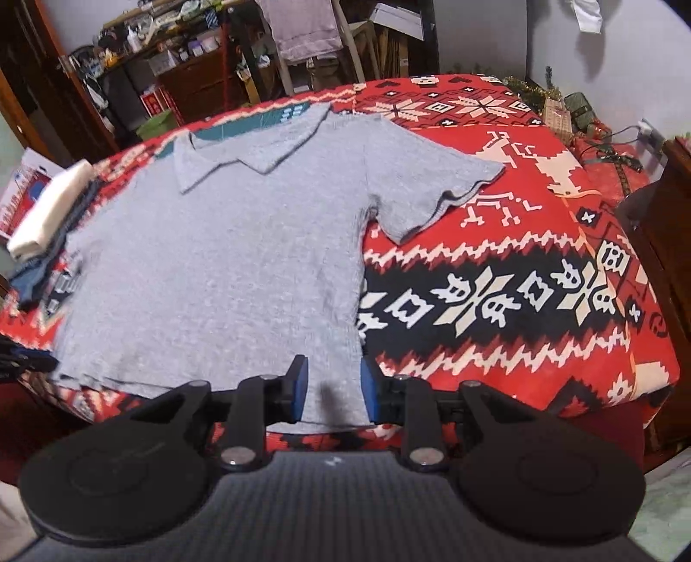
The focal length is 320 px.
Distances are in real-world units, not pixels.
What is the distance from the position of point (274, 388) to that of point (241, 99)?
6.636ft

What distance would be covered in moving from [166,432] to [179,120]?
2.267m

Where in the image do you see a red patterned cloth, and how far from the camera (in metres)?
(496, 281), 0.214 metres

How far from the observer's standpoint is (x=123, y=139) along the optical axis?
1.863 m

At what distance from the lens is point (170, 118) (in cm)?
166.3

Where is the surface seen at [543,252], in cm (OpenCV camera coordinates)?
(16.8, -2.6, 21.7)

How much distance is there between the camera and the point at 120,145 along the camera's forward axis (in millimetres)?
1849

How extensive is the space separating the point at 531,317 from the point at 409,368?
0.093 metres

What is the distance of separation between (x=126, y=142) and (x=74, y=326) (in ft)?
7.650

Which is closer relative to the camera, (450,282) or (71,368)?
(450,282)

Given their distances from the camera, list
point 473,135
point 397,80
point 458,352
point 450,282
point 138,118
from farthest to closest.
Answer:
1. point 138,118
2. point 397,80
3. point 473,135
4. point 450,282
5. point 458,352

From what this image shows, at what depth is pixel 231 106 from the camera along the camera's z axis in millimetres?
1667

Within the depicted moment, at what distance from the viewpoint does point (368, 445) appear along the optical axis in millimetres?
174

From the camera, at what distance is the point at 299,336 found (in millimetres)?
226

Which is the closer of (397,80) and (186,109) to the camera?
(397,80)

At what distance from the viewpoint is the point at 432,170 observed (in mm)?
300

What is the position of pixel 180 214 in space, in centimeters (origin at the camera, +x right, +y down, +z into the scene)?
(-18.9, -8.6, 36.0)

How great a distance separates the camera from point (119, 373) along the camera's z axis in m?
0.241
